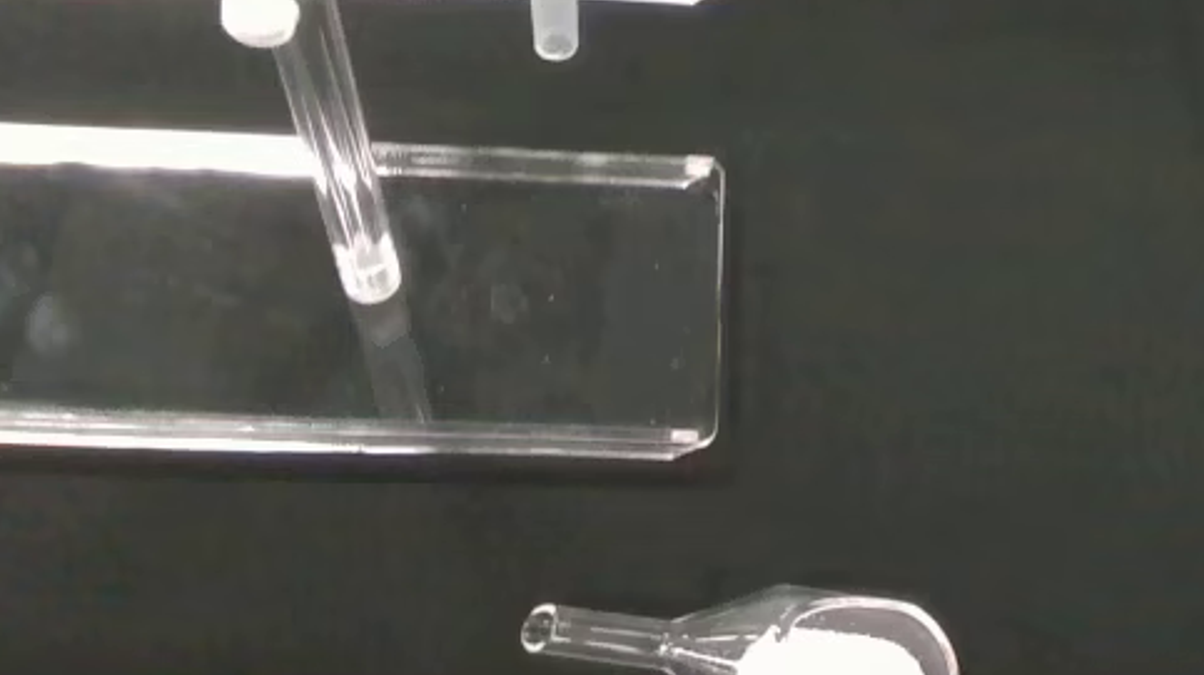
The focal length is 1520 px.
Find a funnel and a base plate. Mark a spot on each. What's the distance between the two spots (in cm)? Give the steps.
Funnel: at (788, 653), depth ~ 37.7 cm
Base plate: at (163, 310), depth ~ 42.5 cm
Gap in the image plane ~ 19.0 cm
Depth gap = 42.5 - 37.7 = 4.8 cm
Total distance = sqrt(gap in the image plane**2 + depth gap**2) = sqrt(19.0**2 + 4.8**2) = 19.6 cm
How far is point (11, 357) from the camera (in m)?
0.413
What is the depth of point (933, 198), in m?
0.473
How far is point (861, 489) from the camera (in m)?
0.414
